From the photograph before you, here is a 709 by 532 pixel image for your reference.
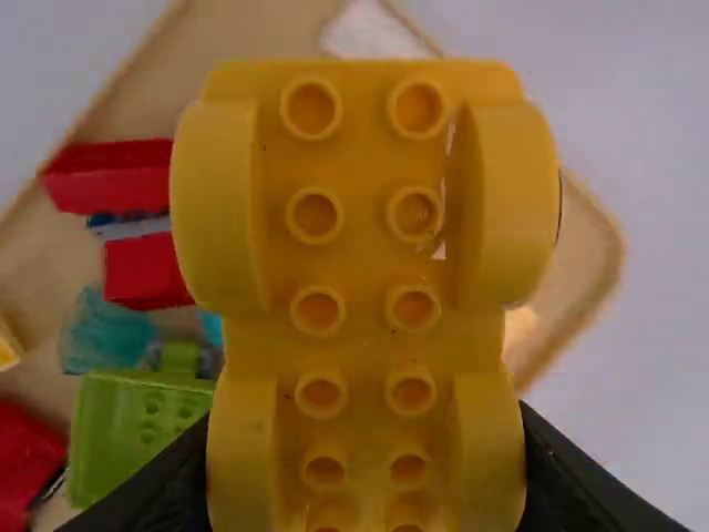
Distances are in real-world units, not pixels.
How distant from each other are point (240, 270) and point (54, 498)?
0.265 meters

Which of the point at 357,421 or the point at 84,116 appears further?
the point at 84,116

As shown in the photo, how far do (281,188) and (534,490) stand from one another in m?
0.066

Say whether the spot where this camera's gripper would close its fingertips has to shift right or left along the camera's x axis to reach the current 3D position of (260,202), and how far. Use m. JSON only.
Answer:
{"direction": "left", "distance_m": 0.017}

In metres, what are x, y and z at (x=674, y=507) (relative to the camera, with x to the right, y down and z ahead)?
(0.195, 0.149, 0.270)

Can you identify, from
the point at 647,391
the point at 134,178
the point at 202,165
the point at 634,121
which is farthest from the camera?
the point at 647,391

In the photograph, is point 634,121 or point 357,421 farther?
point 634,121

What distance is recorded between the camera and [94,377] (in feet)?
0.609

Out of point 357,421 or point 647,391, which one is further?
point 647,391

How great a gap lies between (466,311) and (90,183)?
18.6 cm

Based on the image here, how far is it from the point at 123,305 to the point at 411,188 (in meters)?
0.189

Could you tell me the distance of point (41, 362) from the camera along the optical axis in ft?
0.749

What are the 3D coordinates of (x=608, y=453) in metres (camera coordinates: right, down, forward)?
(0.150, 0.112, 0.263)

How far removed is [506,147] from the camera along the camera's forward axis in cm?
6.5

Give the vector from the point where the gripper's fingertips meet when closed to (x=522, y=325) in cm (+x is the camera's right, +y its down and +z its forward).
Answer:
(7.8, -0.7, 11.8)

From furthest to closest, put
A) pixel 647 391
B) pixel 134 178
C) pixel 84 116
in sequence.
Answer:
pixel 647 391, pixel 84 116, pixel 134 178

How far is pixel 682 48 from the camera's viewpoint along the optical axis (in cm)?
23.6

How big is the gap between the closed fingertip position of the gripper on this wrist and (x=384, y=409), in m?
0.020

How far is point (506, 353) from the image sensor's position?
0.245m

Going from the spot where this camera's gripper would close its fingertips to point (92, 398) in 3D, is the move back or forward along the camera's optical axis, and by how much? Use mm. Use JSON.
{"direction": "forward", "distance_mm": 95}

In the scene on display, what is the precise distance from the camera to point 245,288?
0.220 ft

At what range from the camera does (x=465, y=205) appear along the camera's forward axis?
69 millimetres

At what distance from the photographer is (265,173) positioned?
7.0 centimetres

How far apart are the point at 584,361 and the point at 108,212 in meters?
0.269

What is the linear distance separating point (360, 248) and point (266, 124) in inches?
0.98

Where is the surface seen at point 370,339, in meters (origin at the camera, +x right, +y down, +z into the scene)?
(0.001, 0.012, 0.075)

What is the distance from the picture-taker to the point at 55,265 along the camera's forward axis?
0.732 feet
